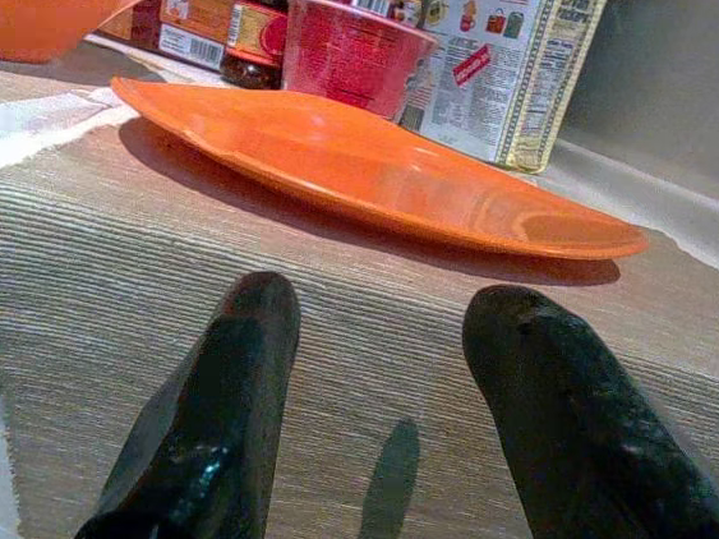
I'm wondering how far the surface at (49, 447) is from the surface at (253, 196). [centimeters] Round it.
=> 10 centimetres
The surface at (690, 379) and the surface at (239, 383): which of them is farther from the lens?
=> the surface at (690, 379)
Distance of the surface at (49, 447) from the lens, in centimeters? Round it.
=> 16 centimetres
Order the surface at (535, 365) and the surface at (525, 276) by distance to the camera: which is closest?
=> the surface at (535, 365)
